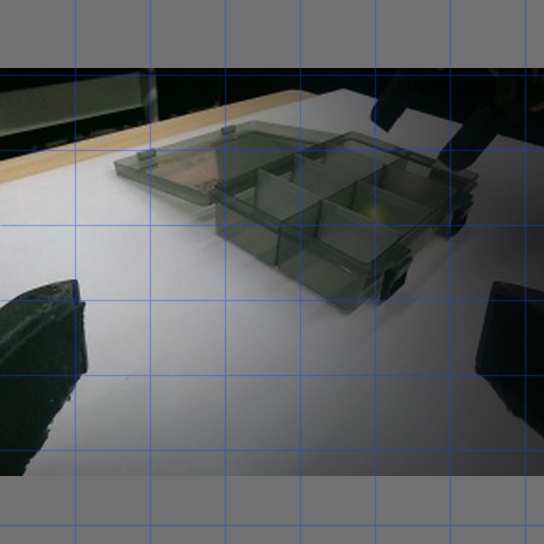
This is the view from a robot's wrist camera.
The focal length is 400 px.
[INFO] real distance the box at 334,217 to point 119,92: 171.6 cm
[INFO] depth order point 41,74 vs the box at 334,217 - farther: point 41,74
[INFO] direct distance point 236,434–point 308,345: 7.1 cm
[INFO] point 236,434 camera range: 19.3 cm
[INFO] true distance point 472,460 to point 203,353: 14.5 cm
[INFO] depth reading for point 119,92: 167.9 cm
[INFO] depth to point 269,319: 25.5 cm
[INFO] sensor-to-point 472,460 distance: 19.9 cm
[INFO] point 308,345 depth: 24.2 cm
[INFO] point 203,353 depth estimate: 22.8 cm
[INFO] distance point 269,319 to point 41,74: 176.0 cm
